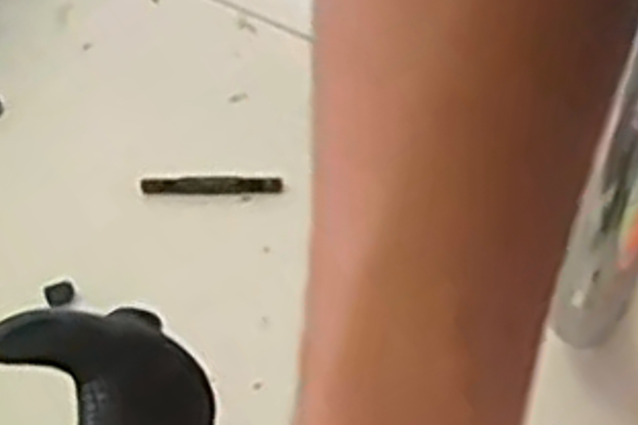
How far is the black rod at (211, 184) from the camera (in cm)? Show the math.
Edge pixels: (140, 187), (283, 184)
Actual size ≈ 7.4 cm
Apparent size = √((283 - 140)² + (187 - 184)²) = 143 px
Focal length ≈ 1210 px
Depth = focal length · actual size / apparent size = 1210 · 7.4 / 143 = 62.6 cm
